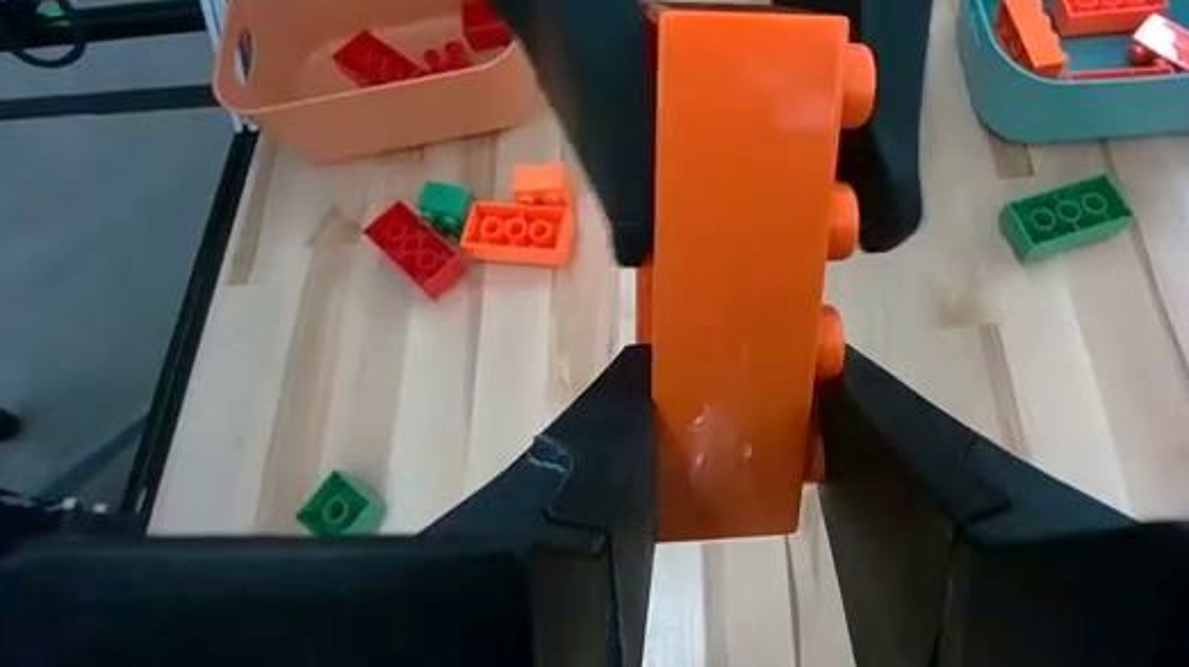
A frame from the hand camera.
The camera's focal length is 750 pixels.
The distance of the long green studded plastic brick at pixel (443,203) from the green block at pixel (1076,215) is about thirty-eight centimetres.
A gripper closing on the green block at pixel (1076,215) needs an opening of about four centimetres.
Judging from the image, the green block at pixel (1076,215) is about seven centimetres long.
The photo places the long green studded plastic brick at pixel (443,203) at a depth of forty-seven centimetres.
